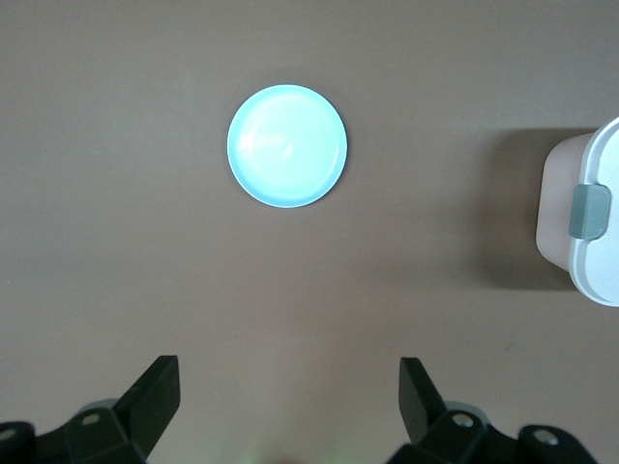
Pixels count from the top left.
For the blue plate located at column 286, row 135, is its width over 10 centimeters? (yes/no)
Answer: yes
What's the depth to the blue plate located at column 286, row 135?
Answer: about 584 millimeters
